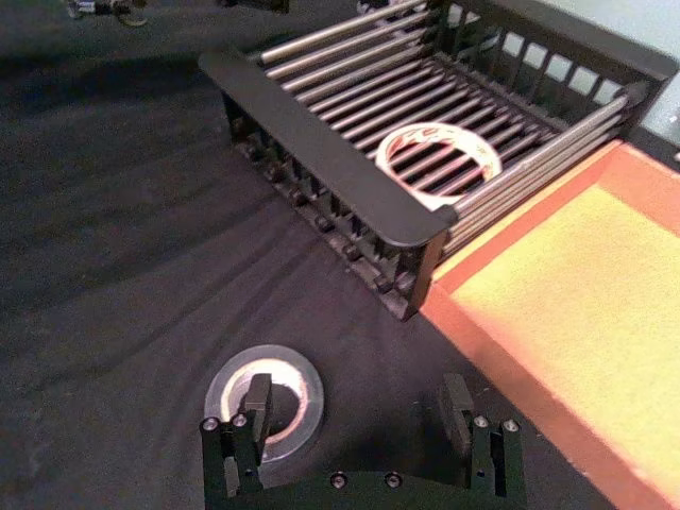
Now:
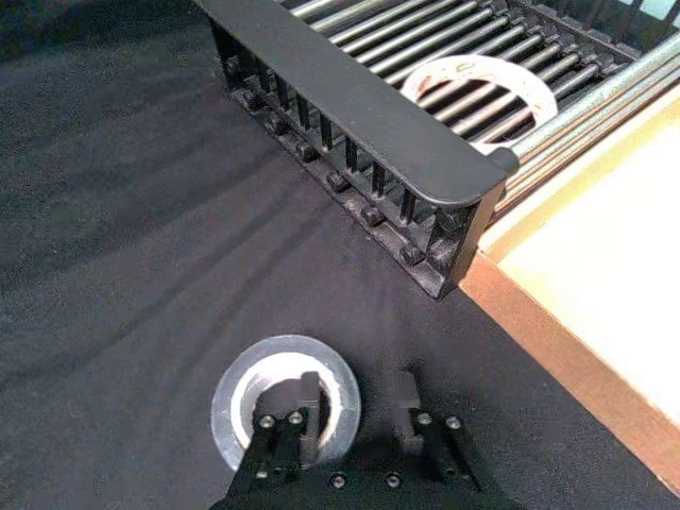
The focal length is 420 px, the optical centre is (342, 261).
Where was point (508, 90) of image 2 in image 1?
[464, 153]
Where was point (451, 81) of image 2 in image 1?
[418, 143]
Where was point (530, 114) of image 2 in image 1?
[481, 172]
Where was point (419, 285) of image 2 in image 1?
[388, 309]
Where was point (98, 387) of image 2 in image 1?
[121, 388]
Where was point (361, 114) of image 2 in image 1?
[342, 177]
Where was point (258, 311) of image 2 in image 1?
[256, 328]
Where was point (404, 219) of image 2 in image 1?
[376, 255]
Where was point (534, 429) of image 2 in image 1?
hidden
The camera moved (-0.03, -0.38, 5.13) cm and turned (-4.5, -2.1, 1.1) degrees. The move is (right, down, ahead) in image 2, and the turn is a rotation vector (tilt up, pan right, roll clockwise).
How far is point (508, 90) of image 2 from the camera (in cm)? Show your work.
Same point in image 1: (464, 153)
Lens distortion: small
Corrected for the turn = (464, 153) rotated by (4.5, 2.1, -1.1) degrees = (482, 113)
Parallax in x = 482 - 508 = -26 px
Pixels from centre = 482 - 342 = 140 px
Depth = (focal length * move right - pixels from centre * move ahead) / parallax = (420 * (-0.03) - 140 * 5.13) / (-26) = (-12.6 - 718.2) / (-26) = -730.8 / (-26) = 28.1 cm
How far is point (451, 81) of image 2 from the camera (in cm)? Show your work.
Same point in image 1: (418, 143)
Lens distortion: small
Corrected for the turn = (418, 143) rotated by (4.5, 2.1, -1.1) degrees = (434, 104)
Parallax in y = 104 - 81 = 23 px
Pixels from centre = 104 - 261 = -157 px
Depth = (focal length * move down - pixels from centre * move ahead) / parallax = (420 * (-0.38) - (-157) * 5.13) / 23 = (-159.6 - (-805.41)) / 23 = 645.81 / 23 = 28.1 cm
